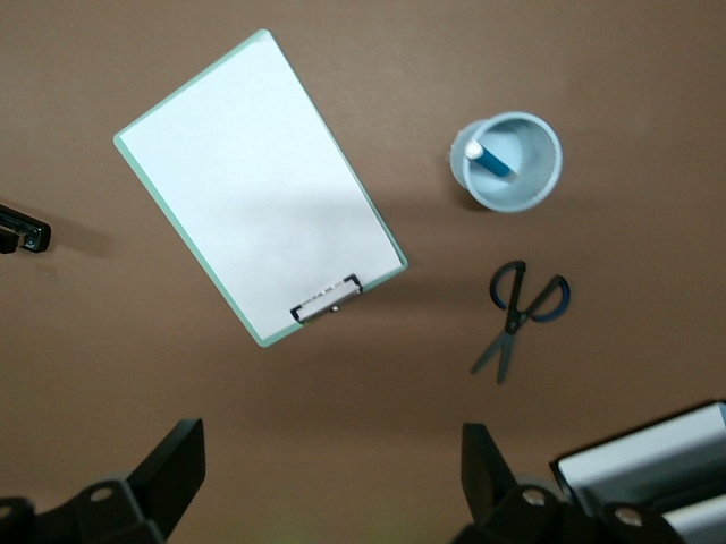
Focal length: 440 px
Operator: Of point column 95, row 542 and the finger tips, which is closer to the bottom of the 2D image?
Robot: point column 95, row 542
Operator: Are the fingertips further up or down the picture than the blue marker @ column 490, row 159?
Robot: down
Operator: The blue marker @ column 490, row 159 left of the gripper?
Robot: no
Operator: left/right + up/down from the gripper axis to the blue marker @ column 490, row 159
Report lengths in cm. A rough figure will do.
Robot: 13 cm right, then 14 cm up
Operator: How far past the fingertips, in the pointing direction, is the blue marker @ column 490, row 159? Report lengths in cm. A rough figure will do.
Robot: 27 cm
